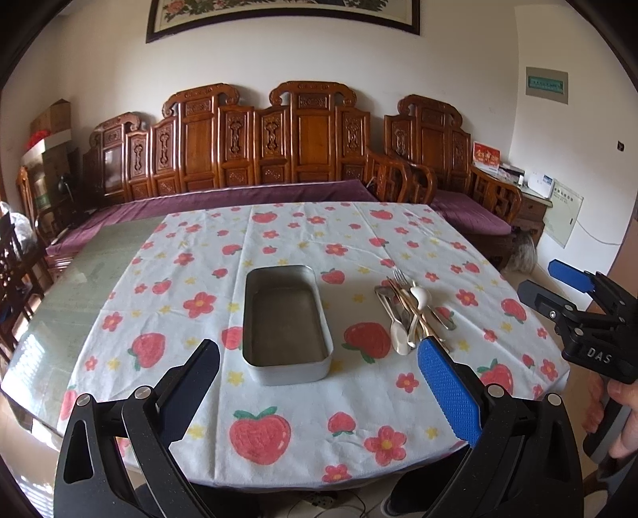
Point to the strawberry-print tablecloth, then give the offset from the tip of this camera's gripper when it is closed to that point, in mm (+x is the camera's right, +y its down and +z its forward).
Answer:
(279, 235), offset (-105, -130, 521)

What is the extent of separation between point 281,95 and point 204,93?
480 mm

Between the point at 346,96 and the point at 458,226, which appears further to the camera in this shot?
the point at 346,96

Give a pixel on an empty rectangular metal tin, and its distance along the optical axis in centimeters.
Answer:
(285, 314), 42.7 centimeters

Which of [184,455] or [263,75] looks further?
[263,75]

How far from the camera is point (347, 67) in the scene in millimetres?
1120

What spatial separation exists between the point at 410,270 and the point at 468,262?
20.4 cm

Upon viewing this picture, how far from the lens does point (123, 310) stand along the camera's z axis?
39.9 cm

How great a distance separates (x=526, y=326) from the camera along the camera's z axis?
1.297ft

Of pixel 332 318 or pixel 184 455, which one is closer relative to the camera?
pixel 184 455

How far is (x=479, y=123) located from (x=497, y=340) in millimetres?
1826

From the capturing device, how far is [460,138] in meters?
1.358

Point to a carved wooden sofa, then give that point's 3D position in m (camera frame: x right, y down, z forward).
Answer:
[279, 139], at (-0.231, -0.776, 1.287)

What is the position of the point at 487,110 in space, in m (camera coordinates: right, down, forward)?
(1.326, -1.259, 1.266)

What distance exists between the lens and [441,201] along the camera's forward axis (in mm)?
1237

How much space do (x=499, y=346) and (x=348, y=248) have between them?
424 mm

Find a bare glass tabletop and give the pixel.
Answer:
(99, 259)

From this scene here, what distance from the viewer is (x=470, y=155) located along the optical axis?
1.413 metres

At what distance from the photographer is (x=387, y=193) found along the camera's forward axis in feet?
3.722

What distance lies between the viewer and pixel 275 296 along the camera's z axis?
462 millimetres

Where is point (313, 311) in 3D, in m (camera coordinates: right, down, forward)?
(-0.010, 0.072, 0.437)
